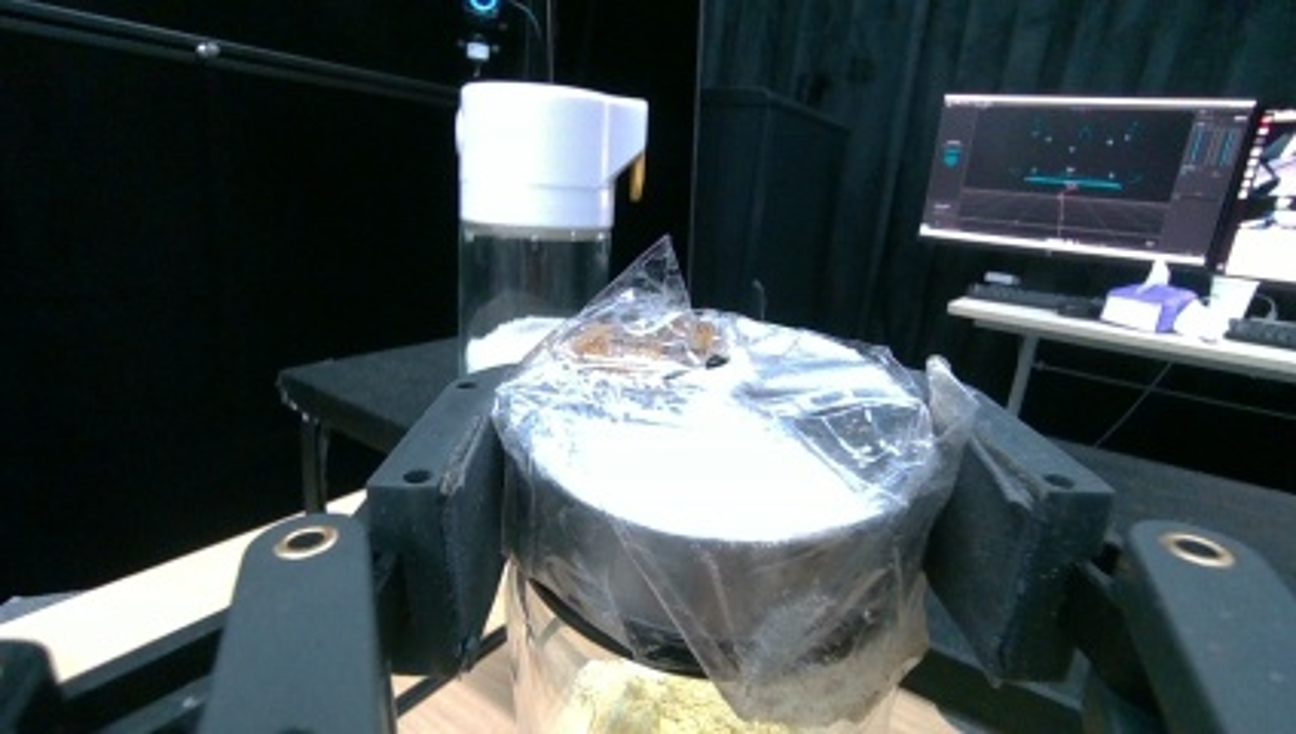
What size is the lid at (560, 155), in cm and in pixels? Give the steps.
Physical size ≈ 6.5 cm
Opposite edges: (458, 151), (635, 158)
Size in the image = √((635 - 458)² + (158 - 151)²) = 177 px
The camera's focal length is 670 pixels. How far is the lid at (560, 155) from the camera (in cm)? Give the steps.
Depth = focal length × physical size / size in the image = 670 × 6.5 / 177 = 24.6 cm
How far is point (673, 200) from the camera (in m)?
1.484
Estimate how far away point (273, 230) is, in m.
1.148
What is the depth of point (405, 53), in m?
1.278
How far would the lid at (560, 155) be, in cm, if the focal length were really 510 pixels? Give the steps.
Depth = focal length × physical size / size in the image = 510 × 6.5 / 177 = 18.7 cm
